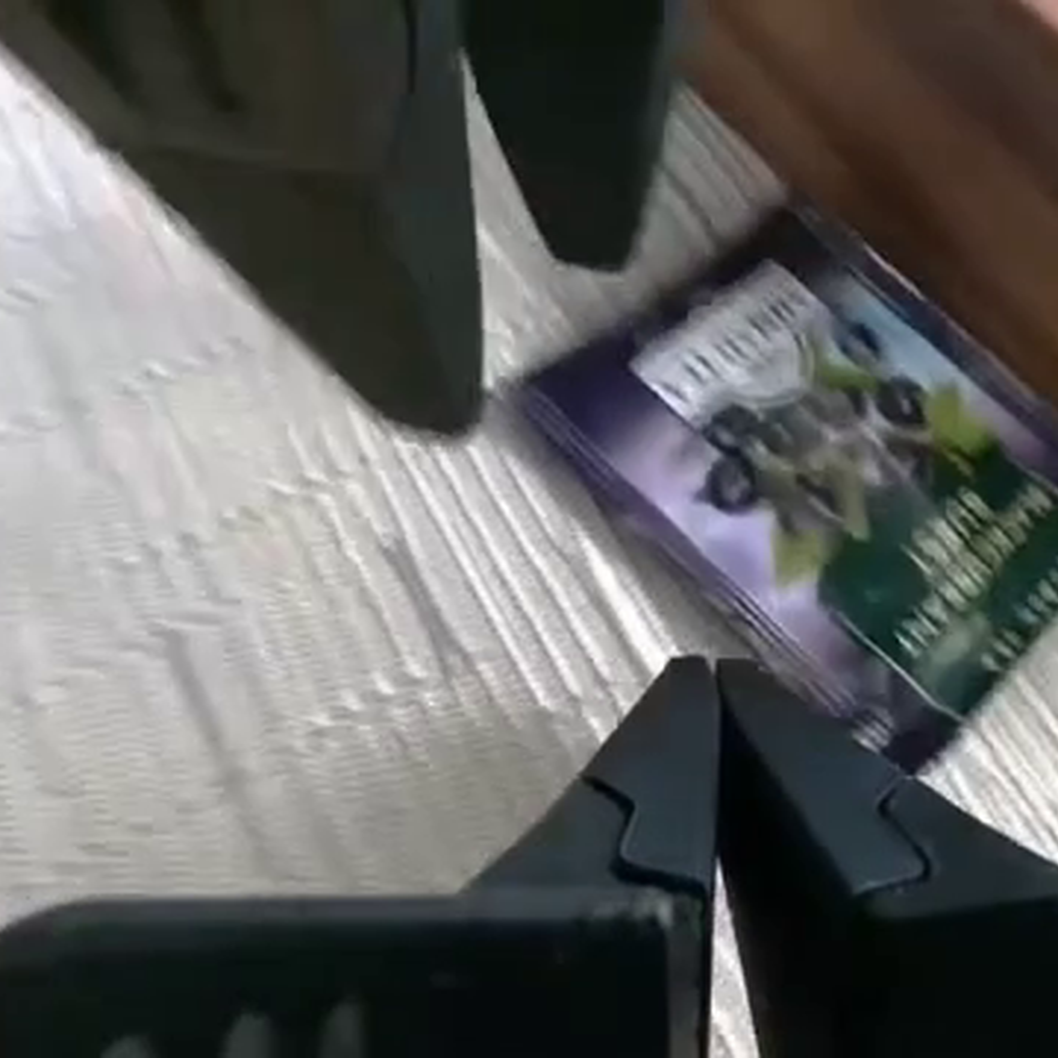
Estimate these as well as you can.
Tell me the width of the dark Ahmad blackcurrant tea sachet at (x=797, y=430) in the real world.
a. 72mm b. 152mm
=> a
